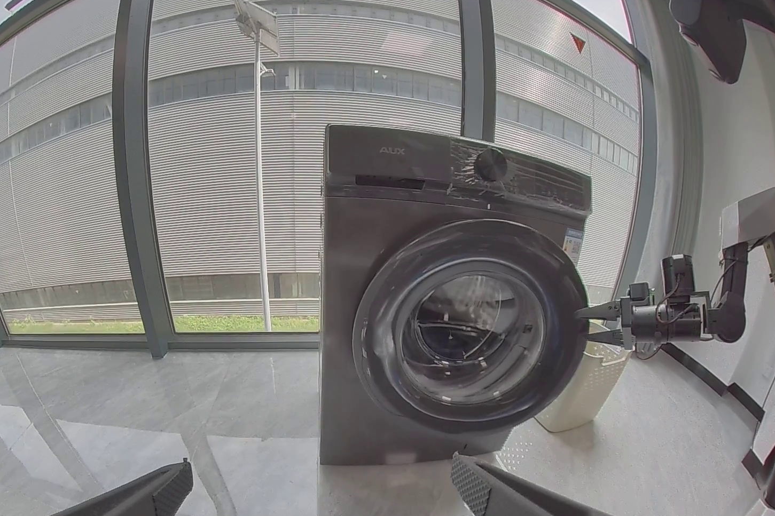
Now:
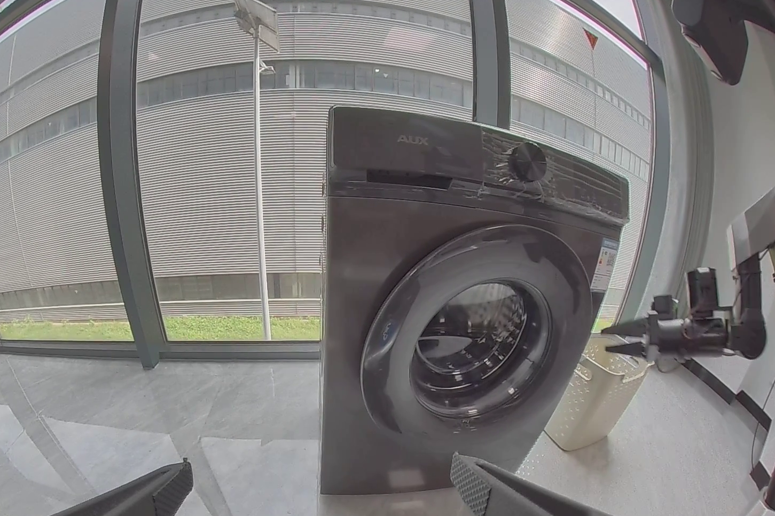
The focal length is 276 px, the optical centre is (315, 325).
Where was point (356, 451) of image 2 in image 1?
[352, 423]
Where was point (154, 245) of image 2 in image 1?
[161, 243]
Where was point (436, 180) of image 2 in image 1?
[414, 183]
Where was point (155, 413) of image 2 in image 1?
[165, 398]
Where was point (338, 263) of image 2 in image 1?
[334, 260]
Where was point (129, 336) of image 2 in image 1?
[139, 329]
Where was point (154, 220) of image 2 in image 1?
[159, 219]
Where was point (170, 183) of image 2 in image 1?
[174, 183]
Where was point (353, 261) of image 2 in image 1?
[347, 257]
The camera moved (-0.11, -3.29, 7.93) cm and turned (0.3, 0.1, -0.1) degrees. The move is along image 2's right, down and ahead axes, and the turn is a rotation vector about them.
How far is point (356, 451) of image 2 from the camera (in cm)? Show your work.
Same point in image 1: (352, 423)
Lens distortion: too large to triangulate
Depth by eye ~ 57.4 cm
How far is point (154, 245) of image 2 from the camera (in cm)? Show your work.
Same point in image 1: (161, 243)
Lens distortion: too large to triangulate
Depth by eye ~ 110.1 cm
